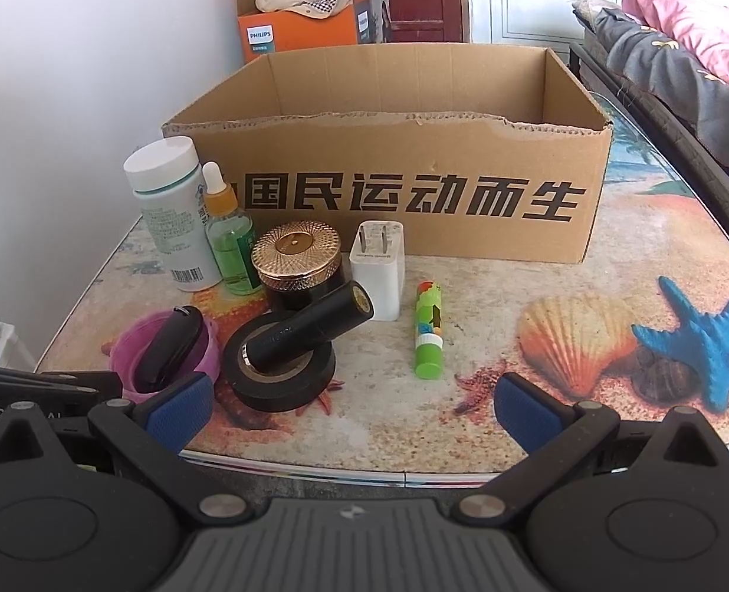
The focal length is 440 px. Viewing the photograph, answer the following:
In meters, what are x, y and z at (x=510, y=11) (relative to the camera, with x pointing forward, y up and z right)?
(1.660, 1.309, 0.692)

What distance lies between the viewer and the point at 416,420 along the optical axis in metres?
0.23

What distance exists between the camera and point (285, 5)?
119.0cm

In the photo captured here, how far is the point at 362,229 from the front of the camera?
27.3 centimetres

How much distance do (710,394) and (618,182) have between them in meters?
0.25

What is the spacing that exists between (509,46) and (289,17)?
1.11 m

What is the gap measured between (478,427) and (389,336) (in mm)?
82

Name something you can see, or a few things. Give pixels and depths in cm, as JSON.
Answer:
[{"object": "open brown cardboard box", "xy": [406, 196], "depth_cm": 28.7}, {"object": "gold-lidded black jar", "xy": [296, 264], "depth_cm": 26.0}, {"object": "printed seaside tabletop", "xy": [612, 290], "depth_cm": 27.8}]

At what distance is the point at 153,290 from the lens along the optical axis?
1.072 ft

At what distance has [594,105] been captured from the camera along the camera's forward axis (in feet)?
0.80

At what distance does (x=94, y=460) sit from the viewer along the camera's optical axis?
76mm

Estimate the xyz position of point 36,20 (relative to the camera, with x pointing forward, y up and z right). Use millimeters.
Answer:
(607, 583, -702)

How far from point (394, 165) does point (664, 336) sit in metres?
0.21

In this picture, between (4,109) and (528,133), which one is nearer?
(528,133)

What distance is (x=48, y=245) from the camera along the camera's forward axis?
2.600 ft

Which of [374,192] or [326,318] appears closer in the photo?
[326,318]

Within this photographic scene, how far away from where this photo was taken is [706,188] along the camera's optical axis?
464 mm

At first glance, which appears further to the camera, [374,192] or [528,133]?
[374,192]
